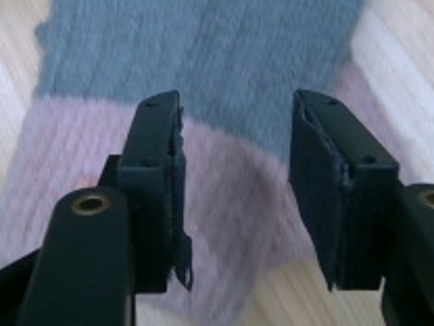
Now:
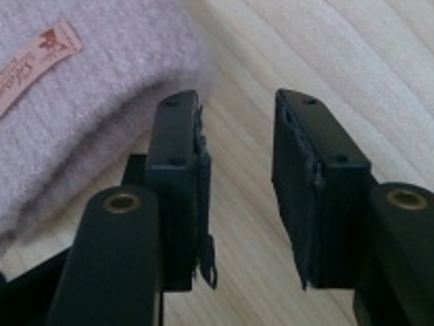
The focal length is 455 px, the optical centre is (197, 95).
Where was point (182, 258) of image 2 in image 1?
on the gripper
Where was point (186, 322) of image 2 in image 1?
out of view
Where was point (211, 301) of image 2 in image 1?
out of view
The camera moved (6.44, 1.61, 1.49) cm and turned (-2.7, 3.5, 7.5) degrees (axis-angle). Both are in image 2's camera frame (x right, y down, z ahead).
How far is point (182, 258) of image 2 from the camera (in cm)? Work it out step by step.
In image 1: it moves with the camera, so can't triangulate
Estimated depth ≈ 7.4 cm
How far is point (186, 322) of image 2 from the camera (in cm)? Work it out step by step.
In image 1: out of view, so can't triangulate
Estimated depth ≈ 13.2 cm
